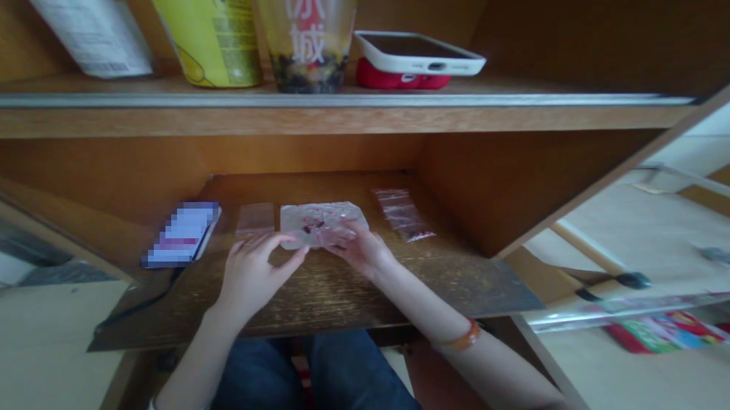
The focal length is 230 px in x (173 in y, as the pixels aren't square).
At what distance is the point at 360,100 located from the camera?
15.1cm

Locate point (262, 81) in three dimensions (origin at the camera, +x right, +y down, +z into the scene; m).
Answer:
(-0.091, -0.147, 0.179)

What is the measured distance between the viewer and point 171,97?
119mm

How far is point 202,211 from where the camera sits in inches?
15.82

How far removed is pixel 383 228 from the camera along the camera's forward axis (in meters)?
0.483

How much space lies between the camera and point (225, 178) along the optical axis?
0.554 metres

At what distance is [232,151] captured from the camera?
49.5 cm

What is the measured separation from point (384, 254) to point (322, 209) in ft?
0.716

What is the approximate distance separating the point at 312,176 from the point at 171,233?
35.1 centimetres

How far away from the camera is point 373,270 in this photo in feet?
1.077

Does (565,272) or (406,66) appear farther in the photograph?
(565,272)

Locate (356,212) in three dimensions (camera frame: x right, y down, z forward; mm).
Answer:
(-21, 21, 507)

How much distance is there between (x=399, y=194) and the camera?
53.7 cm

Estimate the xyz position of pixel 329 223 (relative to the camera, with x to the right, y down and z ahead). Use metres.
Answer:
(-0.074, 0.048, 0.470)

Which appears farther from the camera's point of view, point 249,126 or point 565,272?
point 565,272

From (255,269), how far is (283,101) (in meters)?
0.231

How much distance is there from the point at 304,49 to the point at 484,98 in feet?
0.434

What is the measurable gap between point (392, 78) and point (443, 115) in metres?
0.078

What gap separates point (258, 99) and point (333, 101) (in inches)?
1.95

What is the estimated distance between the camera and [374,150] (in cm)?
60.1
